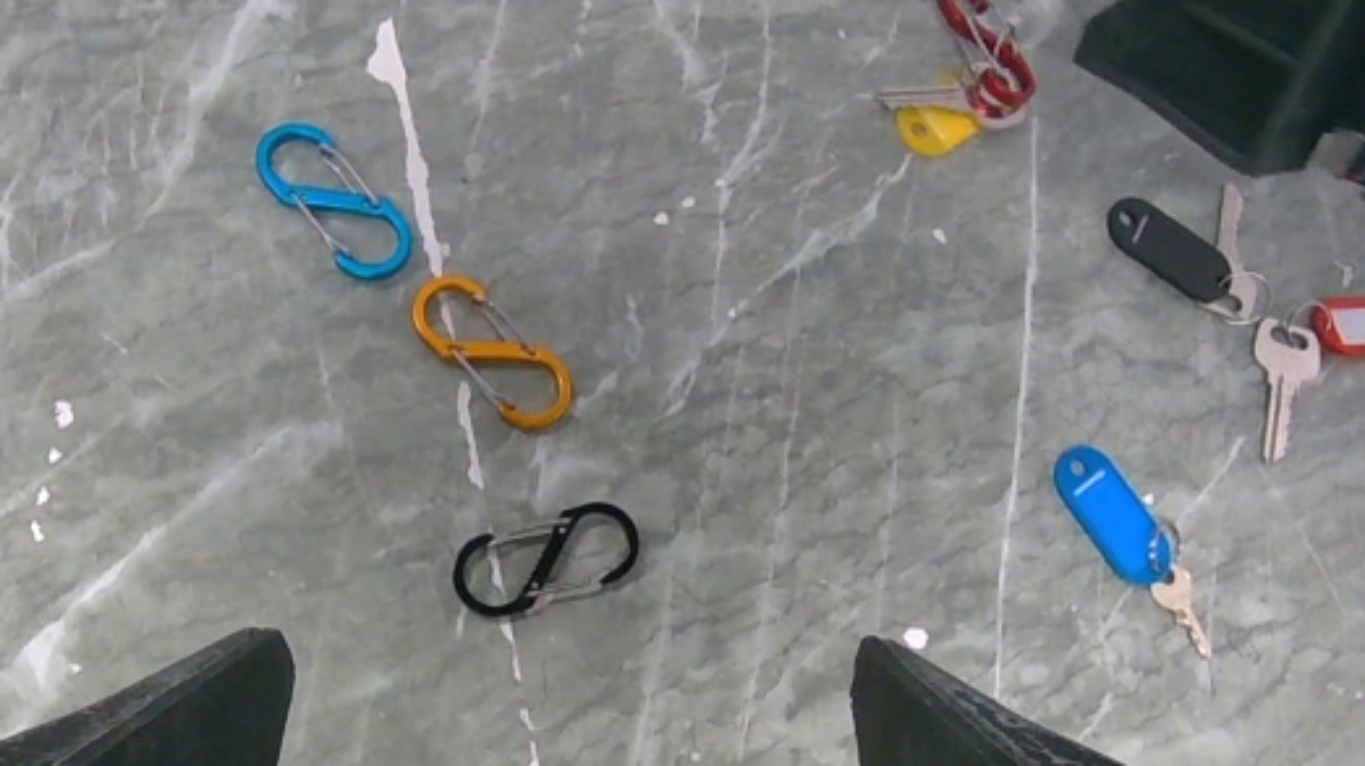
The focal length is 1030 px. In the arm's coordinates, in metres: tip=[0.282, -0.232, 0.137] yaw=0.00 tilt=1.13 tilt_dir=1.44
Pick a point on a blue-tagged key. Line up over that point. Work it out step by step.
Blue-tagged key: pixel (1091, 484)
Going straight down, the gripper lands at: (494, 721)
Gap right in the picture ≈ 0.185 m
Gap up in the picture ≈ 0.075 m
Picture right, in the arm's axes = (cos(yaw), sin(yaw)) = (cos(0.00), sin(0.00)) = (1.000, 0.000)
Picture up, in the arm's axes = (-sin(yaw), cos(yaw)) = (0.000, 1.000)
Move = gap right · picture right + gap up · picture up = 0.185 · (1.000, 0.000) + 0.075 · (0.000, 1.000) = (0.185, 0.075) m
Target = tip + move = (0.282, -0.232) + (0.185, 0.075) = (0.467, -0.157) m
Distance to move = √(0.185² + 0.075²) = 0.200 m
Lined up before the move (within 0.02 m)? 0.200 ≥ 0.02, so no
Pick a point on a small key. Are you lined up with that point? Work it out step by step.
Small key: pixel (1287, 359)
Going straight down, the gripper lands at: (494, 721)
Gap right in the picture ≈ 0.269 m
Gap up in the picture ≈ 0.126 m
Picture right, in the arm's axes = (cos(yaw), sin(yaw)) = (cos(0.00), sin(0.00)) = (1.000, 0.000)
Picture up, in the arm's axes = (-sin(yaw), cos(yaw)) = (0.000, 1.000)
Move = gap right · picture right + gap up · picture up = 0.269 · (1.000, 0.000) + 0.126 · (0.000, 1.000) = (0.269, 0.126) m
Target = tip + move = (0.282, -0.232) + (0.269, 0.126) = (0.551, -0.106) m
Distance to move = √(0.269² + 0.126²) = 0.297 m
Lined up (within 0.02 m)? 0.297 ≥ 0.02, so no
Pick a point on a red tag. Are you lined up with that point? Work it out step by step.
Red tag: pixel (1353, 322)
Going straight down, the gripper lands at: (494, 721)
Gap right in the picture ≈ 0.297 m
Gap up in the picture ≈ 0.142 m
Picture right, in the arm's axes = (cos(yaw), sin(yaw)) = (cos(0.00), sin(0.00)) = (1.000, 0.000)
Picture up, in the arm's axes = (-sin(yaw), cos(yaw)) = (0.000, 1.000)
Move = gap right · picture right + gap up · picture up = 0.297 · (1.000, 0.000) + 0.142 · (0.000, 1.000) = (0.297, 0.142) m
Target = tip + move = (0.282, -0.232) + (0.297, 0.142) = (0.579, -0.090) m
Distance to move = √(0.297² + 0.142²) = 0.329 m
Lined up (within 0.02 m)? 0.329 ≥ 0.02, so no
